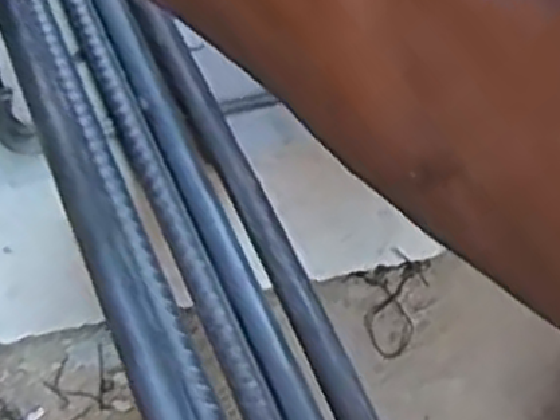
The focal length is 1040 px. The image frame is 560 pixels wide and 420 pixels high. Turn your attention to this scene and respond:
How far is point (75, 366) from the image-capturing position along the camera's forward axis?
384 mm

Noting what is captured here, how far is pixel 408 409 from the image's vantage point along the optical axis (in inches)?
14.77

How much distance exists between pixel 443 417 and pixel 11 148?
178 mm

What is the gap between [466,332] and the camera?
1.311 ft

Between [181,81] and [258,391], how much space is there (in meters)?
0.116

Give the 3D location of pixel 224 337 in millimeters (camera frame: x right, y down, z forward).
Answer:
(-15, 34, 279)

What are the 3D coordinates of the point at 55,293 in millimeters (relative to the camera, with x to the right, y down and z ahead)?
(-79, 29, 367)

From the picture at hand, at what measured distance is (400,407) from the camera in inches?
14.78

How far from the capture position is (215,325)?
11.06 inches

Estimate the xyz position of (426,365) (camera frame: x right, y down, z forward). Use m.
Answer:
(0.055, 0.059, 0.387)

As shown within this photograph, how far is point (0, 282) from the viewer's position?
1.176ft

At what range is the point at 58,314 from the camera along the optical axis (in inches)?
14.84

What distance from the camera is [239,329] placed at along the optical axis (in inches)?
11.01

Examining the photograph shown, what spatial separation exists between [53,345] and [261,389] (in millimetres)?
145

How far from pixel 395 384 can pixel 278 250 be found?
0.357 ft

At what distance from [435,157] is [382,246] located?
0.224m

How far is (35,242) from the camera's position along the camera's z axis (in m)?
0.347
